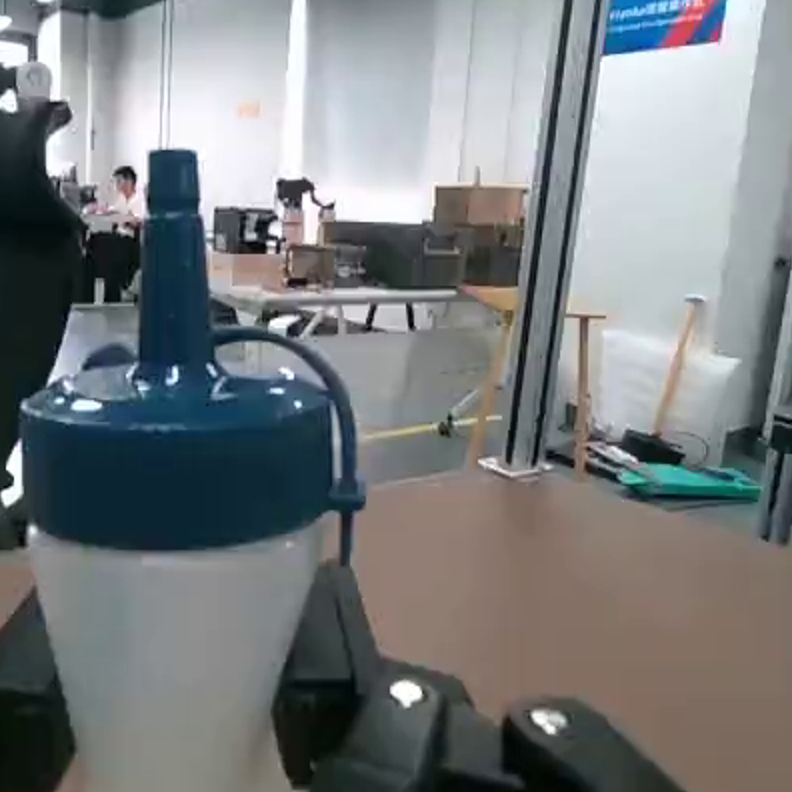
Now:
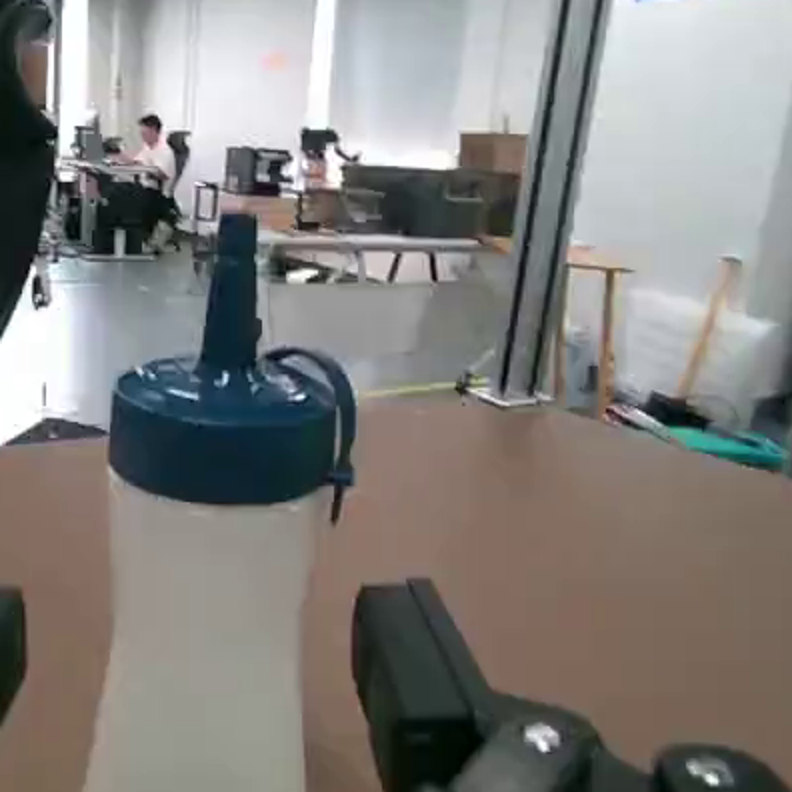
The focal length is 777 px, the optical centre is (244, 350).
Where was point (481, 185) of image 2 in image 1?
[458, 237]
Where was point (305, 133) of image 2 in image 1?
[280, 182]
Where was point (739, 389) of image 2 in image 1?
[709, 424]
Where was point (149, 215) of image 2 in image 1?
[126, 262]
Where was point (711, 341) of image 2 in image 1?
[680, 378]
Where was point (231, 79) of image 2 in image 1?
[205, 129]
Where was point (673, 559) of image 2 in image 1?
[679, 628]
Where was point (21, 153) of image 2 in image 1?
[46, 244]
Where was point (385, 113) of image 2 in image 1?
[357, 160]
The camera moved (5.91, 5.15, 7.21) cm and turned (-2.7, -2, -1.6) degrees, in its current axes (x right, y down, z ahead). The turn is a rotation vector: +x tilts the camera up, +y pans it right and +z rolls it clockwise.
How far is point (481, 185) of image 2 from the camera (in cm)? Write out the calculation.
In image 1: (458, 237)
Lens distortion: small
With the camera's turn undone = (458, 237) rotated by (2.7, 2, 1.6) degrees = (493, 204)
Disparity in y = 204 − 185 = 19 px
Pixels from centre = 204 − 350 = -146 px
Depth = (focal length × move down − pixels from centre × move ahead) / disparity = (777 × 5.15 − (-146) × 7.21) / 19 = (4001.55 − (-1052.66)) / 19 = 5054.21 / 19 = 266.0 cm
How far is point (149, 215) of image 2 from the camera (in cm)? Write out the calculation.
In image 1: (126, 262)
Lens distortion: small
With the camera's turn undone = (126, 262) rotated by (2.7, 2, 1.6) degrees = (156, 222)
Disparity in x = 156 − 149 = 7 px, too small to triangulate
Estimated depth ≈ 615.7 cm
